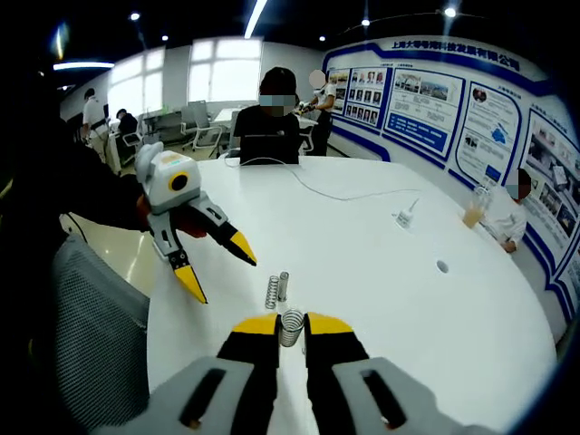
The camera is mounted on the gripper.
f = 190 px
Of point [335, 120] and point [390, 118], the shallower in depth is point [390, 118].
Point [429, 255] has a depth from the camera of 37.8 cm.
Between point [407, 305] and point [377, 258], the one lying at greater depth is point [377, 258].
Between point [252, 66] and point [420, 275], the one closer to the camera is point [420, 275].
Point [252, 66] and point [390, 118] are 326.5 cm apart.
